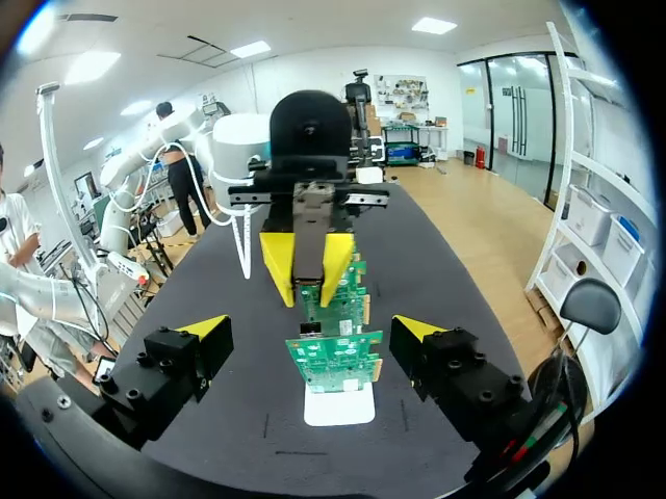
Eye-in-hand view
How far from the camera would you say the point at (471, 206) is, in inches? roughly 82.3 in
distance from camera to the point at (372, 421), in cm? roughly 17.8 cm
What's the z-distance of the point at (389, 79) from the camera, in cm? roughly 313.1 cm
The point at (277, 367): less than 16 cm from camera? no
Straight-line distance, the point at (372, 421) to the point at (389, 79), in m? roughly 4.585 m
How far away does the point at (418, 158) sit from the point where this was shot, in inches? roughly 139.7 in
